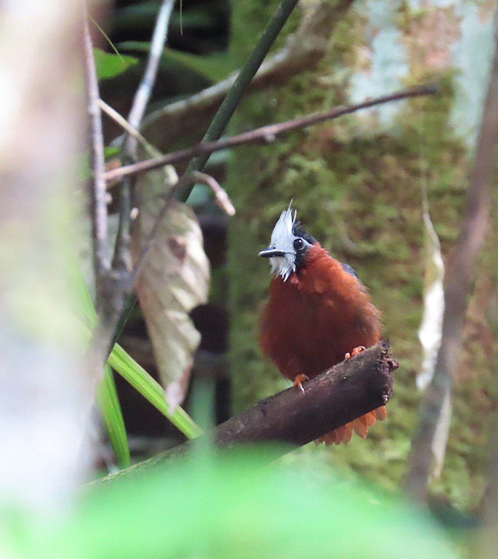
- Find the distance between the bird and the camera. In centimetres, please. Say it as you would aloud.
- sixty-two centimetres
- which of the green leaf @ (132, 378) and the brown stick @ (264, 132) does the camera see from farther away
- the green leaf
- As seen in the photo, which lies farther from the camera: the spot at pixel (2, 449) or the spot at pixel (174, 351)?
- the spot at pixel (174, 351)
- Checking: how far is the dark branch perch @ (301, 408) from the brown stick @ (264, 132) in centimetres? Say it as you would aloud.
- thirteen centimetres
